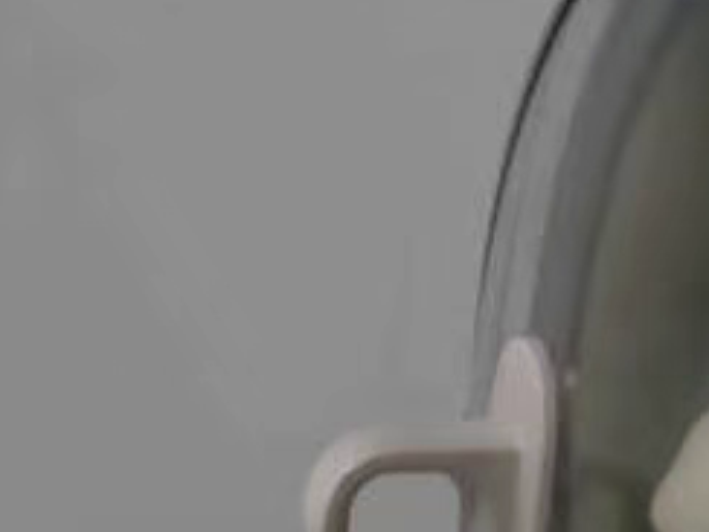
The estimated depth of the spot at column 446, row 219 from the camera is 50.4 cm.
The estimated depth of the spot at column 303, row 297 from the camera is 50.2 cm.
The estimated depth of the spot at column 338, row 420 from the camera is 50.5 cm.
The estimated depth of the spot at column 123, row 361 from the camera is 49.4 cm.
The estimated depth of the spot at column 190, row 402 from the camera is 49.8 cm.
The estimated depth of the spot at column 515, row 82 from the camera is 50.1 cm.
